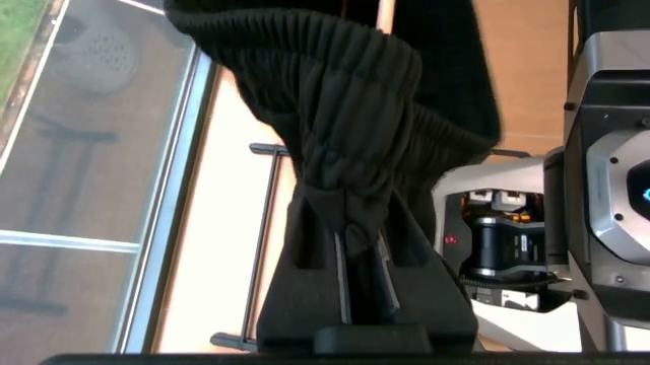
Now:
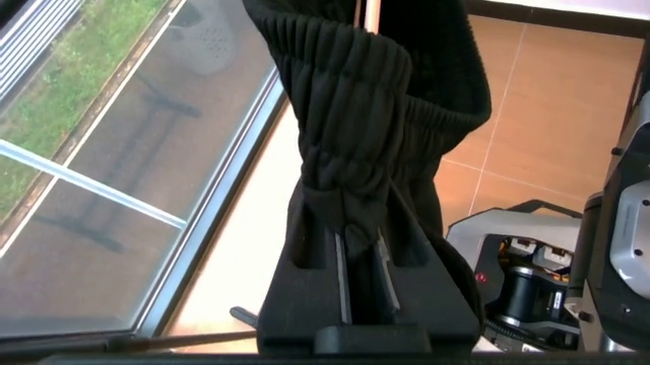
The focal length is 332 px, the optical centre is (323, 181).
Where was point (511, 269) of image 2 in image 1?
[475, 221]
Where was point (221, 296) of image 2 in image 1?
[199, 324]
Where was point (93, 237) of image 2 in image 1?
[32, 302]
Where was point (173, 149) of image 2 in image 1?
[101, 179]
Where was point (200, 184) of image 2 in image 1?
[145, 206]
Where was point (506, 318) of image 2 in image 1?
[481, 271]
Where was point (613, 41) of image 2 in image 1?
out of view
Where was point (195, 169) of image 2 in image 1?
[135, 193]
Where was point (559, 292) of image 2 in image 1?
[523, 235]
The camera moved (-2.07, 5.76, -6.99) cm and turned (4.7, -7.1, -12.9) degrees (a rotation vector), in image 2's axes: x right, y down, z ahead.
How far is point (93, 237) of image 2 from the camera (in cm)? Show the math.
Same point in image 1: (32, 302)
Lens distortion: small
Without the rotation = (32, 302) rotated by (-4.7, 7.1, 12.9) degrees = (72, 260)
Parallax in y = 260 - 237 = 23 px
Pixels from centre = 260 - 181 = 79 px
Depth = (focal length × move down - pixels from centre × move ahead) / parallax = (332 × 5.76 - 79 × (-6.99)) / 23 = (1912.32 - (-552.21)) / 23 = 2464.53 / 23 = 107.2 cm
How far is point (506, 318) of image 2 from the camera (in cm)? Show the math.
Same point in image 1: (481, 271)
Lens distortion: small
Without the rotation = (481, 271) rotated by (-4.7, 7.1, 12.9) degrees = (510, 350)
Parallax in y = 350 - 318 = 32 px
Pixels from centre = 350 - 181 = 169 px
Depth = (focal length × move down - pixels from centre × move ahead) / parallax = (332 × 5.76 - 169 × (-6.99)) / 32 = (1912.32 - (-1181.31)) / 32 = 3093.63 / 32 = 96.7 cm
